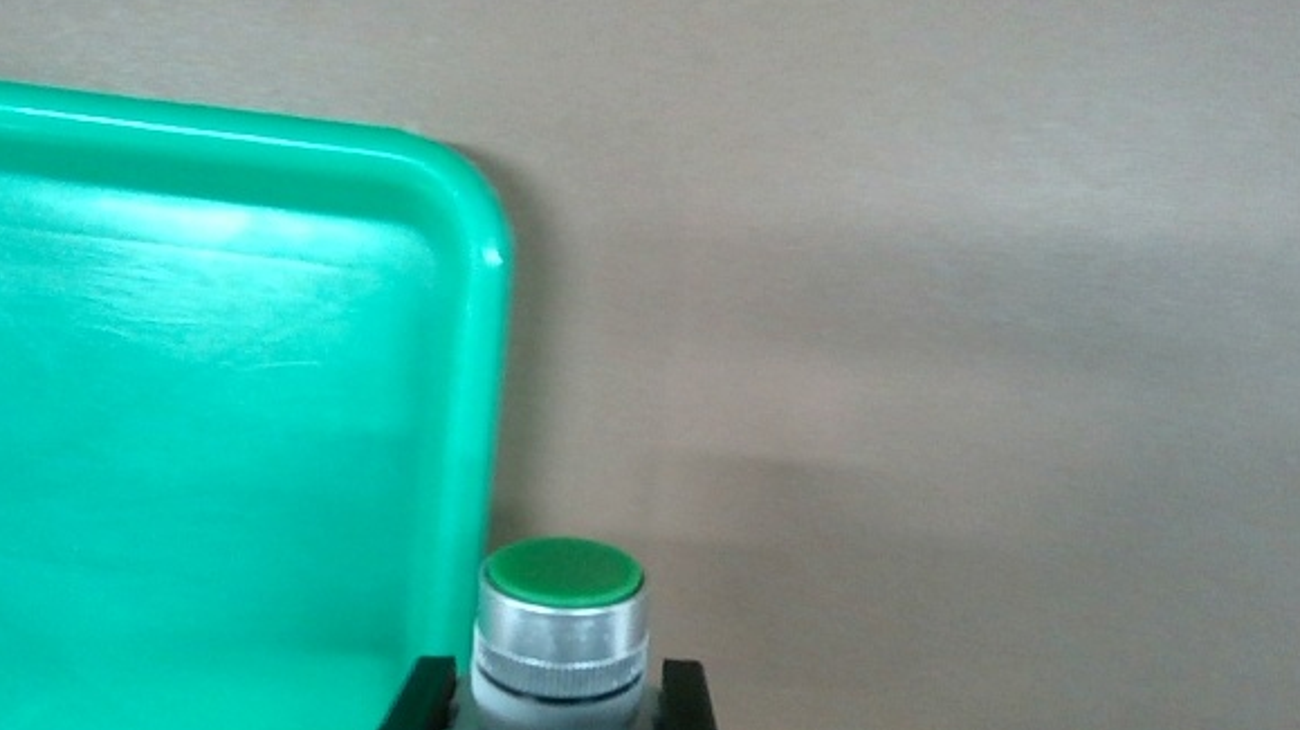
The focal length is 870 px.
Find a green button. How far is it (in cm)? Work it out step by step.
Location: (571, 573)
Edges: (486, 572), (641, 572)
Apparent size = 641 - 486 = 155 px
Physical size ~ 2.5 cm
Depth = focal length * physical size / apparent size = 870 * 2.5 / 155 = 14.0 cm
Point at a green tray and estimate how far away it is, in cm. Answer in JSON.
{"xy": [196, 338], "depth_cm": 23.0}
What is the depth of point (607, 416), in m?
0.236
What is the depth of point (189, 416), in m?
0.235
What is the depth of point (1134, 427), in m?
0.235
